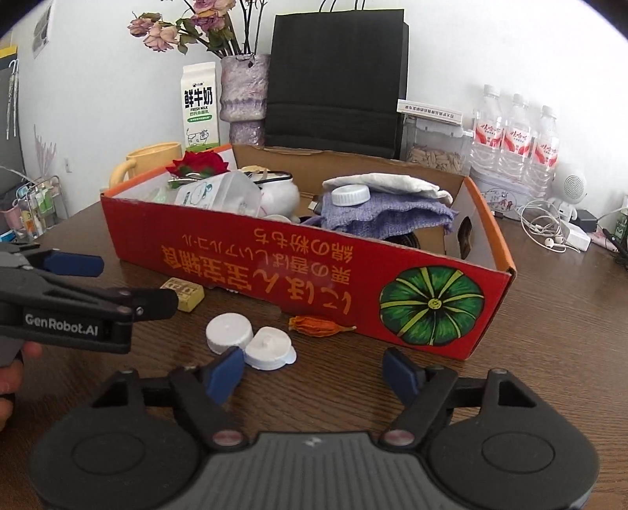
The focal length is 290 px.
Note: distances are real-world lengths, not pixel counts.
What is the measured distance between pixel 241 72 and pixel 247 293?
49.7 centimetres

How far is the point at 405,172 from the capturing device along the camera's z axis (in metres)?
0.323

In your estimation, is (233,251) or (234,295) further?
(234,295)

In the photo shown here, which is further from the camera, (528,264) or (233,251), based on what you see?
(528,264)

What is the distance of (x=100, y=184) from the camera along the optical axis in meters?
0.988

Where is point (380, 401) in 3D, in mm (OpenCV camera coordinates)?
(36, 65, 148)

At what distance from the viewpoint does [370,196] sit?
217 mm

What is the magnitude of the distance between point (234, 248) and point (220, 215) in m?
0.023

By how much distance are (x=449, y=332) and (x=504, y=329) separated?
7.9cm

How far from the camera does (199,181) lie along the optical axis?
21.7 cm

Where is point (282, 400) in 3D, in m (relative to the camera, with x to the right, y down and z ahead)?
(-0.017, 0.063, 0.148)

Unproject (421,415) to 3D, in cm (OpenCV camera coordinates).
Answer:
(2.7, 3.3, 6.5)

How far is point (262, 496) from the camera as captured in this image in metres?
0.039

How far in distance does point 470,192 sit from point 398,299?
0.596 ft

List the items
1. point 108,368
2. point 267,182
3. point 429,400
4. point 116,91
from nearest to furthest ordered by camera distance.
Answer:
point 429,400 → point 108,368 → point 267,182 → point 116,91

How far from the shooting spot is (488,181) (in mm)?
391

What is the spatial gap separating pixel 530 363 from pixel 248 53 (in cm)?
64.3

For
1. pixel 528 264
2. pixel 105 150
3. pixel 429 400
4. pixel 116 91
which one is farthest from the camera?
pixel 105 150

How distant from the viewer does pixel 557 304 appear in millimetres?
222

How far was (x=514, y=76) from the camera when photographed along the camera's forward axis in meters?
0.354

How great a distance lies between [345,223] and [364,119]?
360 millimetres

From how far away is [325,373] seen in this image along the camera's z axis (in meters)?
0.163

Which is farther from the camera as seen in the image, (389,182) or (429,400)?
(389,182)
